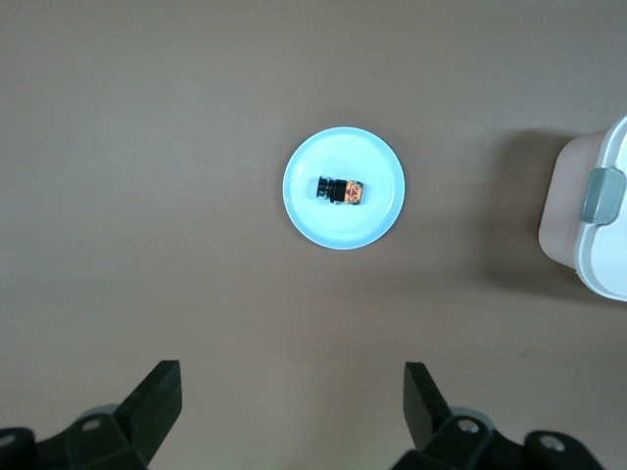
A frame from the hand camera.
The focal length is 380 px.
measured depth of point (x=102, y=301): 63.5cm
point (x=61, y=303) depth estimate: 63.7cm
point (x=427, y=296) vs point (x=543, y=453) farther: point (x=427, y=296)
